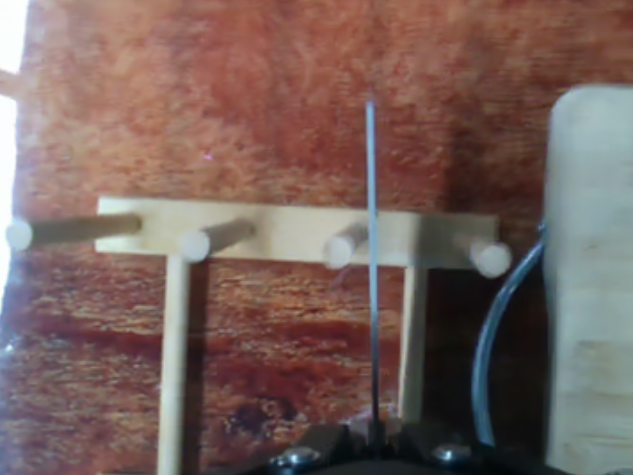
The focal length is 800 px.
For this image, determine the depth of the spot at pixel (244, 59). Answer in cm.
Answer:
32.9
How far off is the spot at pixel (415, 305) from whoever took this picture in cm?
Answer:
32.4
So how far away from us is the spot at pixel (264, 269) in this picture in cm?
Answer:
33.2
